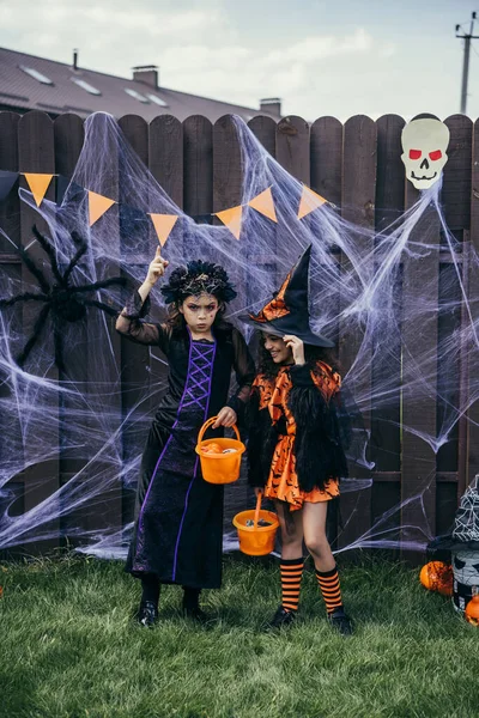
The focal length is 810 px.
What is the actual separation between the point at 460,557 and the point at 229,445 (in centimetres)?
128

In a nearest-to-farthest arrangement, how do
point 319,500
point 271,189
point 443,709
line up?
point 443,709
point 319,500
point 271,189

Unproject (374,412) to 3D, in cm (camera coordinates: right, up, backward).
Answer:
(72, -29, -436)

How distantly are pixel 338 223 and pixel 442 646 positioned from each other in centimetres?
215

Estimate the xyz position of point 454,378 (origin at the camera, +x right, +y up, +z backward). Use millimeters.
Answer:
(1143, -105, -4328)

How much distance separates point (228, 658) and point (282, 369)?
4.17 feet

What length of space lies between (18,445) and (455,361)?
2.39 m

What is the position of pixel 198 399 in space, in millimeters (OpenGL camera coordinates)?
(-188, -183, -3711)

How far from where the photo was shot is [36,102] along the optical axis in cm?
2806

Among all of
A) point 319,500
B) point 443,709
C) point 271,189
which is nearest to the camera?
point 443,709

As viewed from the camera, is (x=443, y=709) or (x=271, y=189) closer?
(x=443, y=709)

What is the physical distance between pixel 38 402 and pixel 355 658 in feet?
6.98

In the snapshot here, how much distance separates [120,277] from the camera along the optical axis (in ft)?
14.2

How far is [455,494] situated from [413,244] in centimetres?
138

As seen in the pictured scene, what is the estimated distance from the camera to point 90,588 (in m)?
4.03

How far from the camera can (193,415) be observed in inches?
146

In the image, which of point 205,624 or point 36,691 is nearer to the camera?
point 36,691

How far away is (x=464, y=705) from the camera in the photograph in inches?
116

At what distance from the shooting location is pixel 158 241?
431 centimetres

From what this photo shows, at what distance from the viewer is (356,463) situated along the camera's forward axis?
4387 mm

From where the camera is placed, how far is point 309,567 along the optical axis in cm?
443

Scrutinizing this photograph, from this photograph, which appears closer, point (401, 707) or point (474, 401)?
point (401, 707)

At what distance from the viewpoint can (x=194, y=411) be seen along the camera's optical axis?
371cm
